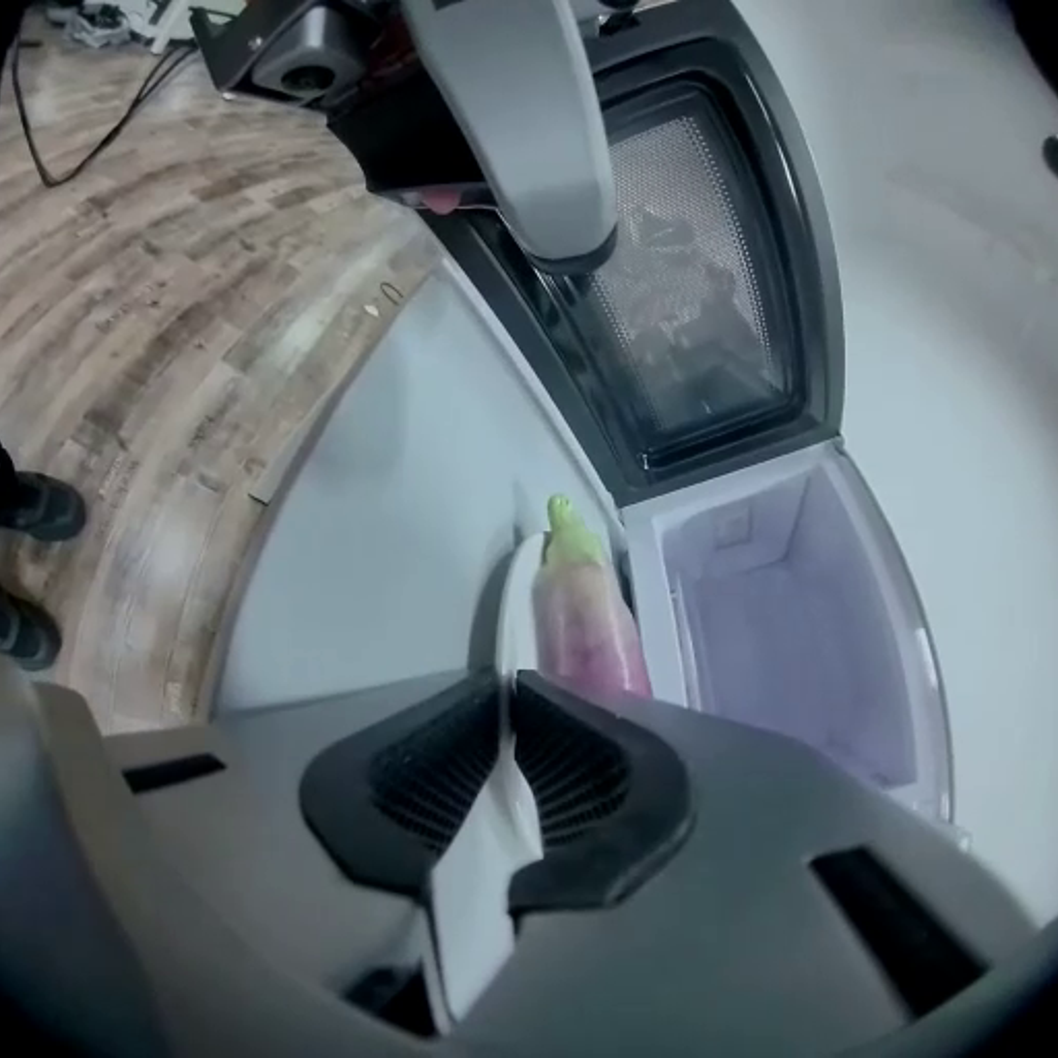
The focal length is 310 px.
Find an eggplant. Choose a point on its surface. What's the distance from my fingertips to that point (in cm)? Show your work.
Where the fingertips would meet: at (495, 668), depth ≈ 10.7 cm
Eggplant: at (585, 610), depth ≈ 13.2 cm
Forward = object depth − fingertip depth = 13.2 − 10.7 = 2.5 cm
Right of the fingertips ≈ 3.8 cm
Down from the fingertips ≈ -1.4 cm
Total distance = √(forward² + right² + down²) = √(2.5² + 3.8² + (-1.4)²) = 4.8 cm
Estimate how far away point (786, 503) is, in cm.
28.4
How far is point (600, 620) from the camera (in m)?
0.13
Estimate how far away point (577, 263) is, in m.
0.07
